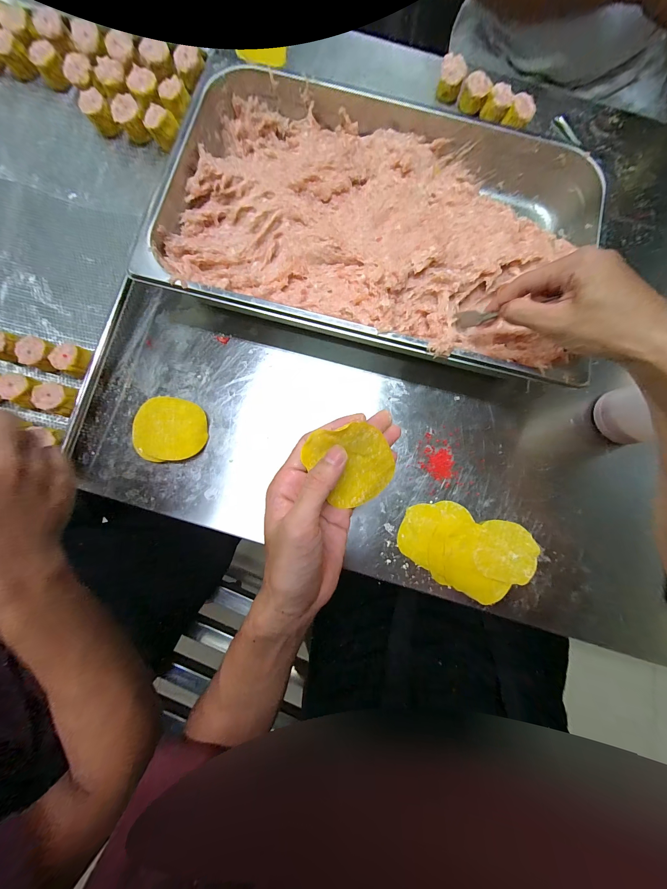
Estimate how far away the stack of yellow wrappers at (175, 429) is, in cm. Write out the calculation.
Endpoints: (131, 429), (208, 429)
Actual size ~ 9.4 cm
Size in the image = 208 - 131 = 77 px
Focal length ~ 290 px
Distance from the camera = focal length * actual size / size in the image = 290 * 9.4 / 77 = 35.4 cm
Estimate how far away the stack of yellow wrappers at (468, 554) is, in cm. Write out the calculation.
Endpoints: (403, 516), (532, 579)
Actual size ~ 17.0 cm
Size in the image = sqrt((532 - 403)**2 + (579 - 516)**2) = 144 px
Distance from the camera = focal length * actual size / size in the image = 290 * 17.0 / 144 = 34.2 cm
